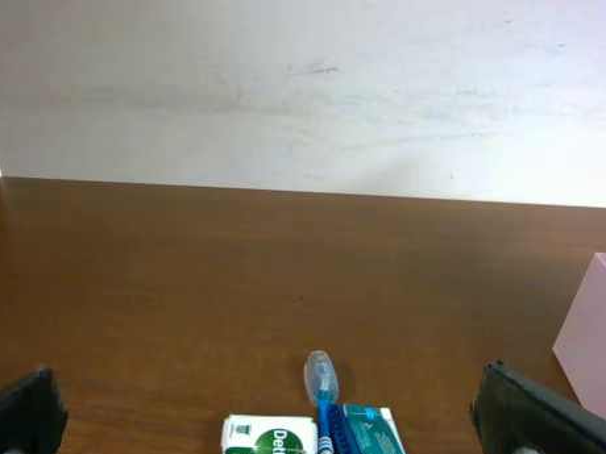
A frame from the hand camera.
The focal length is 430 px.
How big is the sideways gap from the hand to the blue toothbrush, and which way? (in centimeters) Round it.

3 cm right

tcp to the blue toothbrush along the approach axis, how far
(in centimeters) Round it.

15 cm

